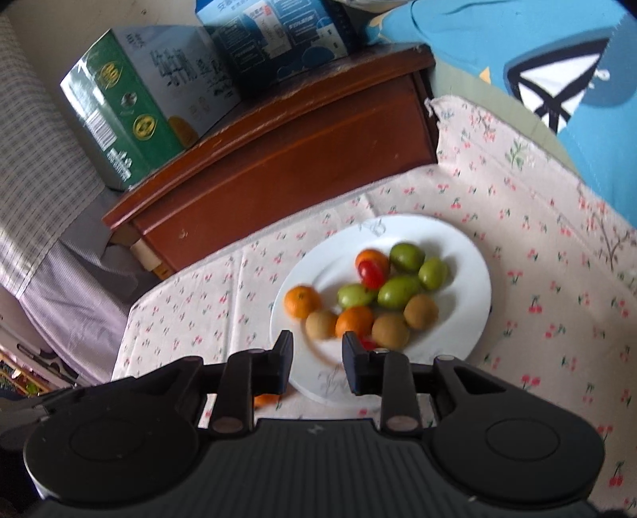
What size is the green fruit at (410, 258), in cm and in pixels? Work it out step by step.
Actual size ≈ 3.1 cm
Edges: (389, 253), (423, 261)
Size in the image = sqrt((423 - 389)^2 + (261 - 253)^2) = 35 px
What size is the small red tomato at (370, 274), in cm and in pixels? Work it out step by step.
Actual size ≈ 2.7 cm
Edges: (359, 263), (382, 286)
Size in the image = sqrt((382 - 359)^2 + (286 - 263)^2) = 33 px
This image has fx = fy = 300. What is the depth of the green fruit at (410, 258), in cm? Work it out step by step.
Depth = focal length * actual size / size in the image = 300 * 3.1 / 35 = 26.6 cm
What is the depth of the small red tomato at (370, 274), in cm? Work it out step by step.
Depth = focal length * actual size / size in the image = 300 * 2.7 / 33 = 24.5 cm
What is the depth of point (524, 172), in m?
0.197
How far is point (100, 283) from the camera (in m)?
0.504
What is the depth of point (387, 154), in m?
0.357
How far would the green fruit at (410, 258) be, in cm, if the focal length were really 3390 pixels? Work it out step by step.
Depth = focal length * actual size / size in the image = 3390 * 3.1 / 35 = 300.3 cm
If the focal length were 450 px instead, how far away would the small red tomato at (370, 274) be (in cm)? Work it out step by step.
Depth = focal length * actual size / size in the image = 450 * 2.7 / 33 = 36.8 cm
